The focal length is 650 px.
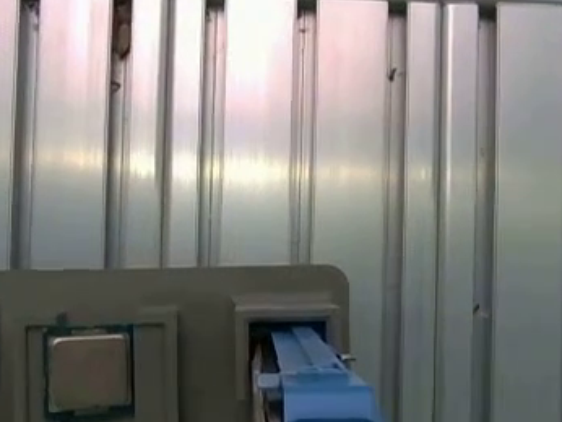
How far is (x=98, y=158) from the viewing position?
0.275 meters

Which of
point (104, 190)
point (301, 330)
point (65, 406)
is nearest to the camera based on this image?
point (301, 330)

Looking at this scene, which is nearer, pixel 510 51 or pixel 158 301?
pixel 158 301

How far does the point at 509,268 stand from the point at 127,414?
0.174 metres

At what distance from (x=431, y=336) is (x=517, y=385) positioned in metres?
0.043

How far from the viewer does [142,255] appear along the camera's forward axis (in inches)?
10.73

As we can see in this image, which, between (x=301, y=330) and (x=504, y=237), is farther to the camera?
(x=504, y=237)

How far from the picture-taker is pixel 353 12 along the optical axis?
286 mm

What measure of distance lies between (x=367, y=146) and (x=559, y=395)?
137mm

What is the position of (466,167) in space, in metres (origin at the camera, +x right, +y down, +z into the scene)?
(0.081, -0.019, 0.284)

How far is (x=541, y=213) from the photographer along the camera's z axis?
284 millimetres

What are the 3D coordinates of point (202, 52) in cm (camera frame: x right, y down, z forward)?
(-3.4, -6.8, 28.1)

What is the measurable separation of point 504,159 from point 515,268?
4.8 centimetres

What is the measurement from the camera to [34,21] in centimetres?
28.3

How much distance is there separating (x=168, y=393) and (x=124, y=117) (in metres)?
0.119

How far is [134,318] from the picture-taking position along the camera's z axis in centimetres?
25.8

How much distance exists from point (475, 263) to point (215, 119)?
130mm

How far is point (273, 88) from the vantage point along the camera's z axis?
0.923ft

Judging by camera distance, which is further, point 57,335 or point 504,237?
point 504,237

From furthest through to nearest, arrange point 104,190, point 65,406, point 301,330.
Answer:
1. point 104,190
2. point 65,406
3. point 301,330

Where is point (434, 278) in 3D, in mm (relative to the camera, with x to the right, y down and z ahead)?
(66, 29, 280)

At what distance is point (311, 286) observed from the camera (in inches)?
10.53

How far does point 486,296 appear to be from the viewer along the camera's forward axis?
28.3 centimetres
